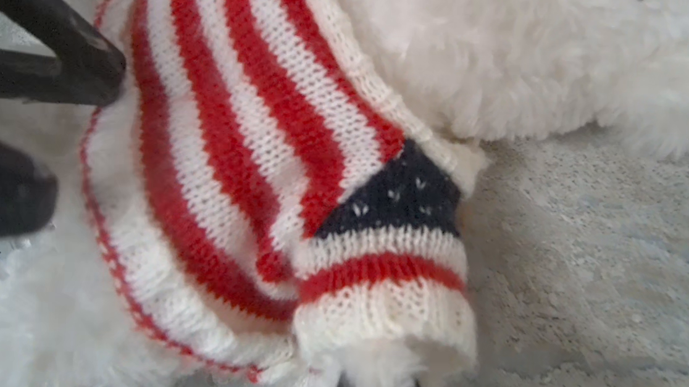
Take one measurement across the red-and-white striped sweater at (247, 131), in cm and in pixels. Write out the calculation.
True size ≈ 9.2 cm
Edges: (89, 125), (443, 139)
Size in pixels = √((443 - 89)² + (139 - 125)²) = 354 px
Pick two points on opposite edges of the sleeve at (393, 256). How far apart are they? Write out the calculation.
True size ≈ 4.0 cm
Edges: (294, 256), (465, 256)
Size in pixels = 465 - 294 = 171 px
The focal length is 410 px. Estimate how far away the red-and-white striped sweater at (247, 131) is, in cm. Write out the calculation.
Distance = focal length · true size / size in pixels = 410 · 9.2 / 354 = 10.7 cm
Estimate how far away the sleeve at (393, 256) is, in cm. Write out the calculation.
Distance = focal length · true size / size in pixels = 410 · 4.0 / 171 = 9.6 cm
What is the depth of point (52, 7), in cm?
9.9
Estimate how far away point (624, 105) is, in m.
0.122
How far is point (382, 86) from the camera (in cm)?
10.1
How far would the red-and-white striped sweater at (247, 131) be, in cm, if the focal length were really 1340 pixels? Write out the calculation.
Distance = focal length · true size / size in pixels = 1340 · 9.2 / 354 = 34.8 cm
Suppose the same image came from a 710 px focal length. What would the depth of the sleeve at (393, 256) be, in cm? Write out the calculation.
Distance = focal length · true size / size in pixels = 710 · 4.0 / 171 = 16.6 cm
